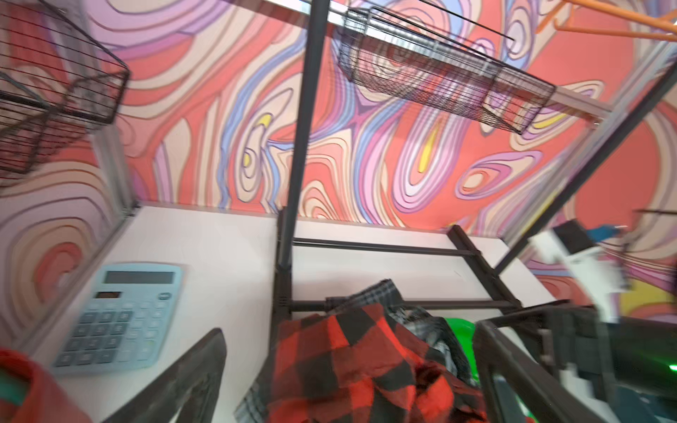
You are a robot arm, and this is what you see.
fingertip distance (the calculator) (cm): 42.1
